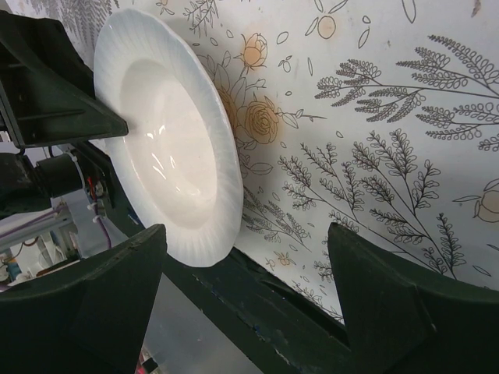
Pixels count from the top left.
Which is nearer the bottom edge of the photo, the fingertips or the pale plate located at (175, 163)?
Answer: The fingertips.
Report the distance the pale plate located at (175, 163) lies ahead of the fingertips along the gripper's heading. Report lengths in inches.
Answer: About 4.0 in.
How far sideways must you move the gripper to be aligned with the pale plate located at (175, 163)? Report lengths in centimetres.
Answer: 6.2 cm left.
